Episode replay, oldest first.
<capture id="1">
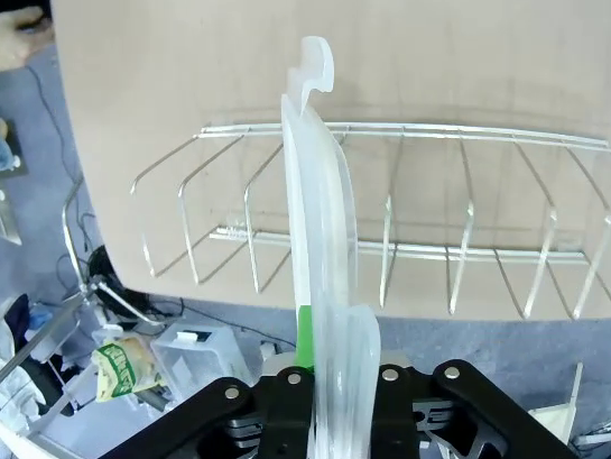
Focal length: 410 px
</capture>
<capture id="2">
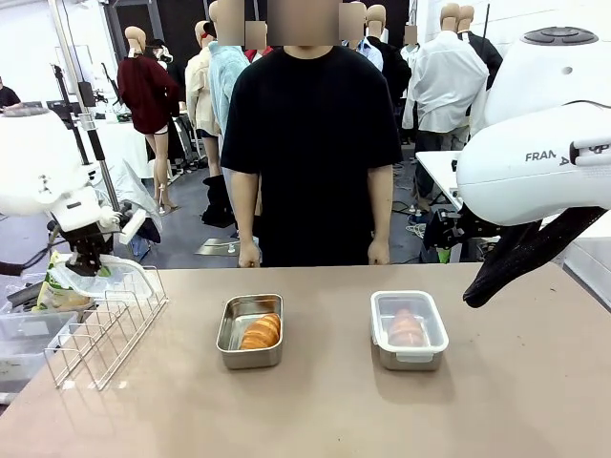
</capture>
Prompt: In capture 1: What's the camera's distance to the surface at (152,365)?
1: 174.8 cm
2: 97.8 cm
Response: 1

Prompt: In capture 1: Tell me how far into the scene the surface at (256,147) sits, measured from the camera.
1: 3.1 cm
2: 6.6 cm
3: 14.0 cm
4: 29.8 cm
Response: 4

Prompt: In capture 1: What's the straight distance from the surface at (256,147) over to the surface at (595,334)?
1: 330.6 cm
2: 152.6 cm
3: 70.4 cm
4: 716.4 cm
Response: 2

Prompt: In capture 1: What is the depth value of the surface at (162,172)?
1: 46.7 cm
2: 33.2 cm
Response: 2

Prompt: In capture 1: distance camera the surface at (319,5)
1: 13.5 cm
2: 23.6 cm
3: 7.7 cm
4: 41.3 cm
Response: 2

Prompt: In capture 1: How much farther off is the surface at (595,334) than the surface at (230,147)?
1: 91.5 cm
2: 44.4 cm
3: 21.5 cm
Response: 1

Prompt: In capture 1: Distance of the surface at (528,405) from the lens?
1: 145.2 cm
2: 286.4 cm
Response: 1

